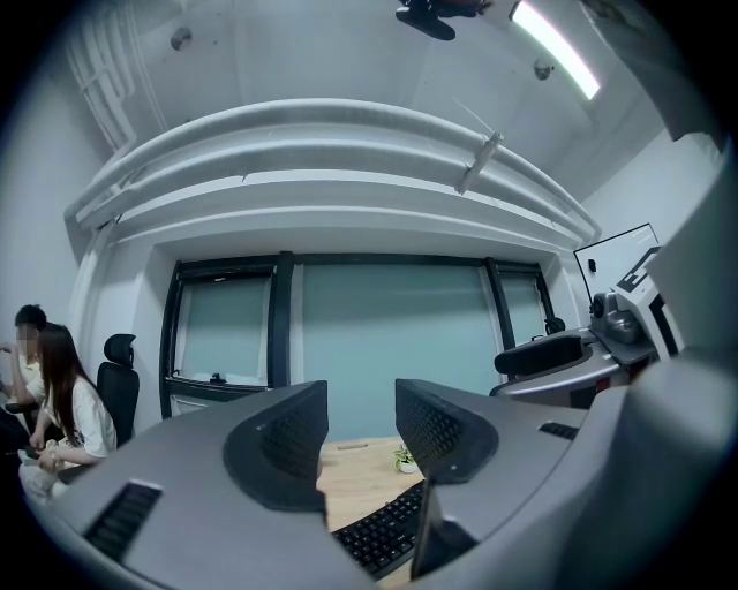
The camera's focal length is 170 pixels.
Which would the camera see as farther away: pixel (265, 176) or pixel (231, 273)?
pixel (231, 273)
Which would the camera see as farther away: pixel (266, 174) or pixel (333, 396)?
pixel (333, 396)
what is distance of pixel (231, 393) to the camera
Report lengths in mm.
790
What distance is there between pixel (324, 195) and pixel (265, 176) in mm?
343
Please give distance of pixel (231, 273) from pixel (333, 396). Report lengths in mm.
1036
From where this photo was taken, how far away is pixel (324, 195) in mm?
893
What is the depth value of pixel (217, 212) in mm?
826
Now find how far pixel (266, 174) is from pixel (217, 212). Report lengths in mm.
428
